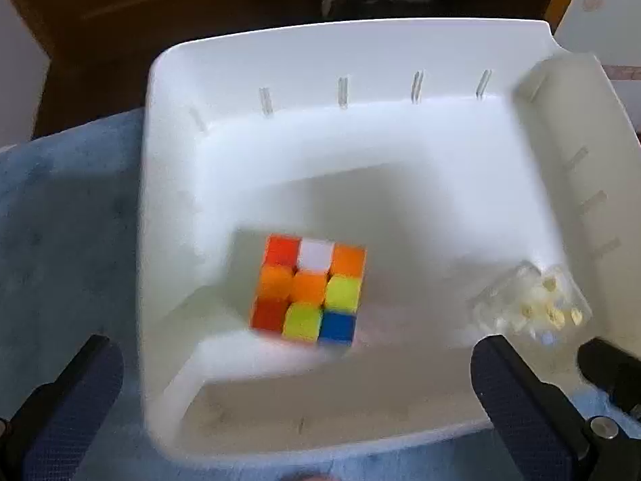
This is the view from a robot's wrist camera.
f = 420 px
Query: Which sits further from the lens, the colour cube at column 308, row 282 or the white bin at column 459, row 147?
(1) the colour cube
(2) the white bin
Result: 2
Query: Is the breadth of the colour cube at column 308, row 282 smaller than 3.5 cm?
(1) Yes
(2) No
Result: 2
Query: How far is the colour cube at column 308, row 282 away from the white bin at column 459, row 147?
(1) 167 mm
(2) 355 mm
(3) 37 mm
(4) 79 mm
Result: 1
